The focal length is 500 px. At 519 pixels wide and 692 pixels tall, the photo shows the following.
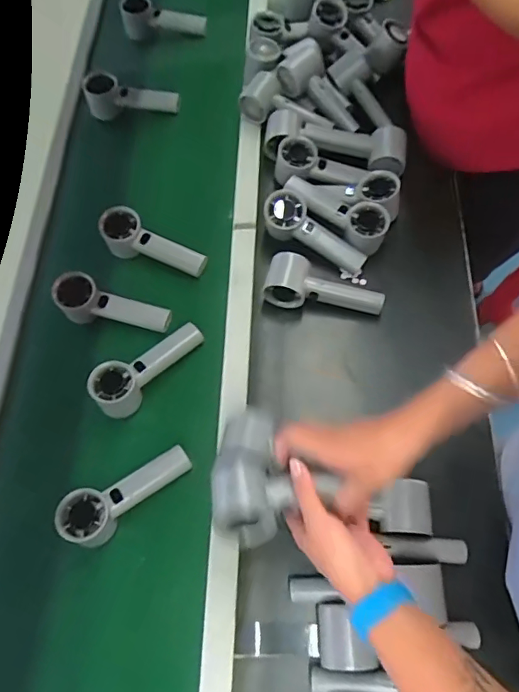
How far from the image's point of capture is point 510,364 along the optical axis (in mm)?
388

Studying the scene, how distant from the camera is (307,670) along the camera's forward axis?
522mm

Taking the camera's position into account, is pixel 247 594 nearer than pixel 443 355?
Yes

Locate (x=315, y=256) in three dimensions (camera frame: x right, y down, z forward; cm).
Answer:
(8.0, -12.7, 70.2)

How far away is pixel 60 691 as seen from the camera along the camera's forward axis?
591 mm

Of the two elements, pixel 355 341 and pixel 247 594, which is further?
pixel 355 341

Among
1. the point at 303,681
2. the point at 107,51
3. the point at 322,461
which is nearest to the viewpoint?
the point at 322,461

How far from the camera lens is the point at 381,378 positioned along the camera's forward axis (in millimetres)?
664

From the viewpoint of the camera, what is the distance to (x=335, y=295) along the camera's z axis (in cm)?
66.0

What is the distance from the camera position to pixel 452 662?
334mm

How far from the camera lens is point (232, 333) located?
2.220ft

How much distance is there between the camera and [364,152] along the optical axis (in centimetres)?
73.3

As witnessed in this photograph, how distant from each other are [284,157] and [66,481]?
1.846 feet

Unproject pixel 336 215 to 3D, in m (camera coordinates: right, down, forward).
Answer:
(0.108, -0.182, 0.692)

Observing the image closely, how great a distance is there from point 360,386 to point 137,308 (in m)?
0.324

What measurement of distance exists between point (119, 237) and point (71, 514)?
1.213ft

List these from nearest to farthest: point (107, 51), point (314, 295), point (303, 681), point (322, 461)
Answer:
1. point (322, 461)
2. point (303, 681)
3. point (314, 295)
4. point (107, 51)

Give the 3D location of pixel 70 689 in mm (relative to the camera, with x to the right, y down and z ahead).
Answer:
(-227, 413, 595)

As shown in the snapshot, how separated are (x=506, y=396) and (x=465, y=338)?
0.301m

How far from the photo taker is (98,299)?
26.88 inches

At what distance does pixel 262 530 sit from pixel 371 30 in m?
0.821
